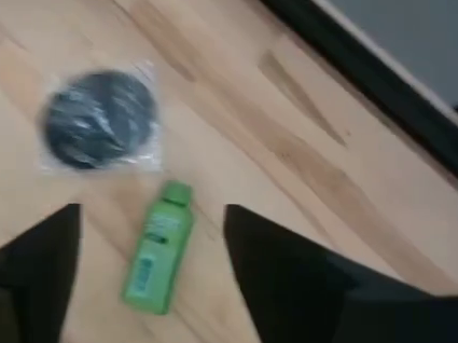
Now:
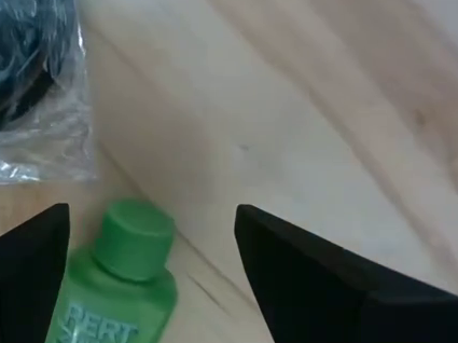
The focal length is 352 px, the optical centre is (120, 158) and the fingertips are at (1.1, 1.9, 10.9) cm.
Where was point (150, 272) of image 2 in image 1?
[184, 200]
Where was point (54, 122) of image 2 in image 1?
[145, 152]
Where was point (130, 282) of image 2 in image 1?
[177, 204]
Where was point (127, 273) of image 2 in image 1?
[175, 200]
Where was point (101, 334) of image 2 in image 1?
[166, 224]
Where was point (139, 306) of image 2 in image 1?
[180, 213]
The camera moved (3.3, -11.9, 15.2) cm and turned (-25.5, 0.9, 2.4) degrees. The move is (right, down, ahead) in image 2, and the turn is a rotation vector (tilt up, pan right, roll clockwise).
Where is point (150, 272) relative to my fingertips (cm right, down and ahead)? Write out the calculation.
Same point in image 1: (184, 200)
Lens distortion: small
Without the rotation = (184, 200) rotated by (25.5, -0.9, -2.4) degrees = (180, 36)
Shift in y = 36 - 272 = -236 px
Pixels from centre = 36 - 158 = -122 px
Depth = (focal length * move down - pixels from centre * move ahead) / shift = (352 * (-11.9) - (-122) * 15.2) / (-236) = (-4188.8 - (-1854.4)) / (-236) = -2334.4 / (-236) = 9.9 cm
Right of the camera = (x - centre x) * depth / focal length = (150 - 120) * 9.9 / 352 = 0.8 cm
Down from the camera = (y - centre y) * depth / focal length = (272 - 158) * 9.9 / 352 = 3.2 cm
From the fingertips = (right, down, depth) - fingertips = (0.8, 3.2, 9.9) - (1.1, 1.9, 10.9) = (-0.3, 1.3, -1.0) cm
Between the fingers? yes
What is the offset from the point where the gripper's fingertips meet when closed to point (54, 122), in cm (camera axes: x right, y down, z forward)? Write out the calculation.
Same point in image 1: (145, 152)
Lens distortion: small
Without the rotation = (145, 152) rotated by (25.5, -0.9, -2.4) degrees = (138, -18)
Shift in y = -18 - 122 = -140 px
Pixels from centre = -18 - 158 = -176 px
Depth = (focal length * move down - pixels from centre * move ahead) / shift = (352 * (-11.9) - (-176) * 15.2) / (-140) = (-4188.8 - (-2675.2)) / (-140) = -1513.6 / (-140) = 10.8 cm
Right of the camera = (x - centre x) * depth / focal length = (54 - 120) * 10.8 / 352 = -2.0 cm
Down from the camera = (y - centre y) * depth / focal length = (122 - 158) * 10.8 / 352 = -1.1 cm
From the fingertips = (right, down, depth) - fingertips = (-2.0, -1.1, 10.8) - (1.1, 1.9, 10.9) = (-3.1, -3.0, -0.1) cm
Between the fingers? no
